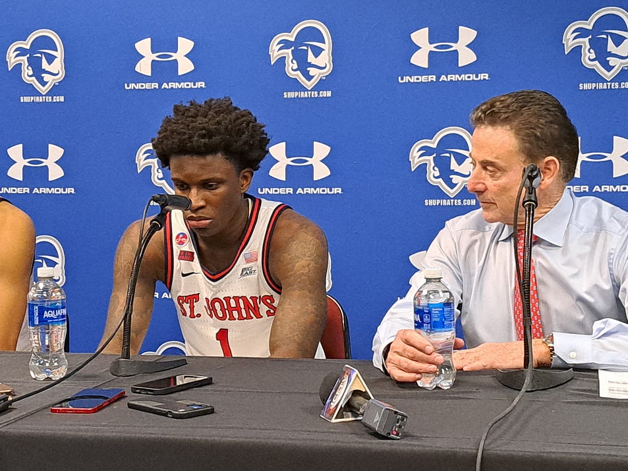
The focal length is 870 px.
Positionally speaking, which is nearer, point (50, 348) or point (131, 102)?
point (50, 348)

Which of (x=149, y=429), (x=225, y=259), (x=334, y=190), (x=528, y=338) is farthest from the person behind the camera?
(x=334, y=190)

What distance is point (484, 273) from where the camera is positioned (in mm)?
2036

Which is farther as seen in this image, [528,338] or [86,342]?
[86,342]

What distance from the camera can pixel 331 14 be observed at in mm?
3085

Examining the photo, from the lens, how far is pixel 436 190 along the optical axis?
10.0 ft

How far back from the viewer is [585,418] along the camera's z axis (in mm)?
1210

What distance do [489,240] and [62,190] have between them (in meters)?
1.82

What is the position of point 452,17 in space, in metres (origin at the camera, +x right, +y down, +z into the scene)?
(0.47, -0.75, 3.01)

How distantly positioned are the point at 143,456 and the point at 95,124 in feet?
7.52

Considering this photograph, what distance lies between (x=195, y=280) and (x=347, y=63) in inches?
43.4

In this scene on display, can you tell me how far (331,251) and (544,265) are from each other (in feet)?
3.98

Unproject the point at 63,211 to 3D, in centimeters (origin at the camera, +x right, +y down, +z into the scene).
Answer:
(-96, -9, 325)

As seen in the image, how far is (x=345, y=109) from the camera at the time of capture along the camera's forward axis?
3.09 m

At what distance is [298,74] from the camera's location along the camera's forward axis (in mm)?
3111

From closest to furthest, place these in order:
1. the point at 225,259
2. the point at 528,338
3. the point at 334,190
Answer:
the point at 528,338 → the point at 225,259 → the point at 334,190

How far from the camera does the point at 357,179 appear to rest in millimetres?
3083

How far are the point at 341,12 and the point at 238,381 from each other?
188 centimetres

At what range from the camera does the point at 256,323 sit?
2.39 metres

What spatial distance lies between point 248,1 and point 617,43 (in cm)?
127

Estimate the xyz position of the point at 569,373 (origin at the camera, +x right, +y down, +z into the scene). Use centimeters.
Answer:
(43, 23, 148)

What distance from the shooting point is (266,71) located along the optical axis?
10.3ft

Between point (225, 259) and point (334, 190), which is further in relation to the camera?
point (334, 190)
